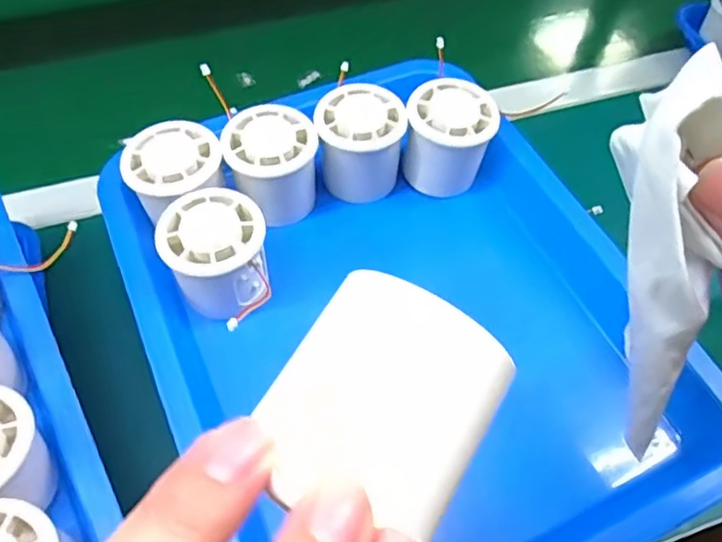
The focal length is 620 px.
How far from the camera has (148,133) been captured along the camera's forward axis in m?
0.370

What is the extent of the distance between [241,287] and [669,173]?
23.4 cm

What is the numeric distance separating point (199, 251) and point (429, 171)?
15.8 centimetres

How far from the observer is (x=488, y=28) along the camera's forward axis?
1.162 m

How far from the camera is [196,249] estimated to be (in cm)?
32.6

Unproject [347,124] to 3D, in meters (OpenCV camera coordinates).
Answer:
(-0.009, -0.090, 0.380)

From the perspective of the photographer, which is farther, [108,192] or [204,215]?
[108,192]

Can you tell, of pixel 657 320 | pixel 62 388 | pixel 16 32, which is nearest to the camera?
pixel 657 320

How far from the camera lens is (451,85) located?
39.8 centimetres

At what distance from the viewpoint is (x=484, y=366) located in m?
0.147

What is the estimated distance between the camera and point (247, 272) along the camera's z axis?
1.117 ft

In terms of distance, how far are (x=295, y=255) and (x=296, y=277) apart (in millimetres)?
14

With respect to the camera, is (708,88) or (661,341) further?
(661,341)

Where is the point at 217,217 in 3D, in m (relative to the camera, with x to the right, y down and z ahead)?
(-0.078, -0.029, 0.337)

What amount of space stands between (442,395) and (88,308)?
1.209ft

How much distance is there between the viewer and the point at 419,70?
44.4 cm

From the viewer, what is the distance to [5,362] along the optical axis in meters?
0.331

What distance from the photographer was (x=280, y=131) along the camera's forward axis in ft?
1.229

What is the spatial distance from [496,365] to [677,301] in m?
0.078

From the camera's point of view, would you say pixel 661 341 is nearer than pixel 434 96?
Yes

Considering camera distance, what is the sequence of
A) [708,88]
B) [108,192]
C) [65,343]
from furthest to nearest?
1. [65,343]
2. [108,192]
3. [708,88]

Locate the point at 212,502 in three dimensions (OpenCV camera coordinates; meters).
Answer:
(-0.028, 0.044, 0.118)

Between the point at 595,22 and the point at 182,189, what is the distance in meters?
0.948
